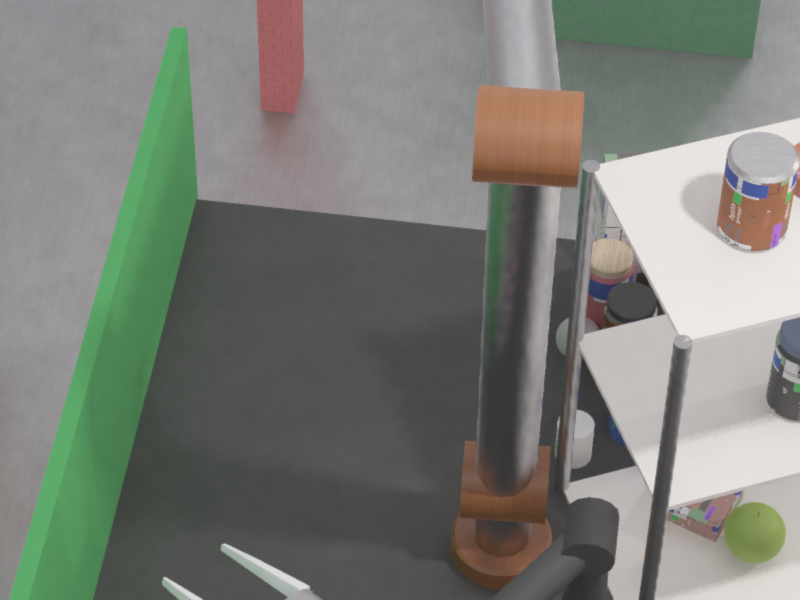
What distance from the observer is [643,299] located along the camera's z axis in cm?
330.1

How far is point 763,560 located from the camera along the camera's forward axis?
10.422 feet

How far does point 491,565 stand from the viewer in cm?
316.5

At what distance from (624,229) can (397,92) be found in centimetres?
223.3

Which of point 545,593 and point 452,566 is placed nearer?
point 545,593

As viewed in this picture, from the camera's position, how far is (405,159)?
488.3 centimetres

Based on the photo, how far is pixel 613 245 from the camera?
338.0cm

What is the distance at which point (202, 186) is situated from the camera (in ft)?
15.850

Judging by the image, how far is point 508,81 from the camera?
8.399ft

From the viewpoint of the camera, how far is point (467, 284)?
3.508 m

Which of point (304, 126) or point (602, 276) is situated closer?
point (602, 276)

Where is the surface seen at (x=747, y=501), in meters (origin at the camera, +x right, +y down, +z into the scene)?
(0.425, 0.246, 3.267)

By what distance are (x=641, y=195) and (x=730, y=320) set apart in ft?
0.632

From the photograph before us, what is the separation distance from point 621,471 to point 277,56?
175.7 centimetres

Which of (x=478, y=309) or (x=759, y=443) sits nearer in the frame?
(x=759, y=443)

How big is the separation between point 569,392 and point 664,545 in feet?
0.787

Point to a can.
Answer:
(757, 191)

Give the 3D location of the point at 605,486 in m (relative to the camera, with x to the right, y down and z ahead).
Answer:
(0.252, 0.229, 3.280)
